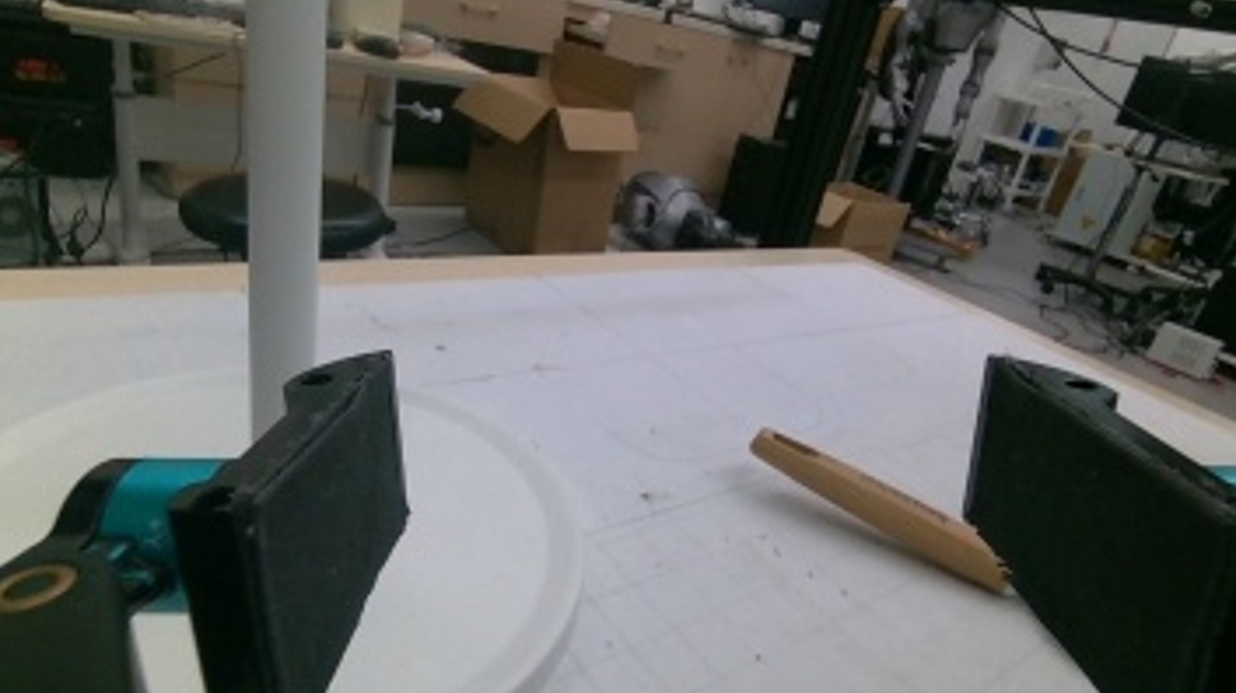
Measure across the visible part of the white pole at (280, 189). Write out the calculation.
Real size: about 1.8 cm
Endpoints: (250, 189), (320, 189)
Apparent size = 320 - 250 = 70 px
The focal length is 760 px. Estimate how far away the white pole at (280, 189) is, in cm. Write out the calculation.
Distance = focal length * real size / apparent size = 760 * 1.8 / 70 = 19.5 cm
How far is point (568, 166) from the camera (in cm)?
232.6
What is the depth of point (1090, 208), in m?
3.696
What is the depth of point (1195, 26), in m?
1.031
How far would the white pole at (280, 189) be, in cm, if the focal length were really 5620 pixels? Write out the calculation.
Distance = focal length * real size / apparent size = 5620 * 1.8 / 70 = 144.5 cm
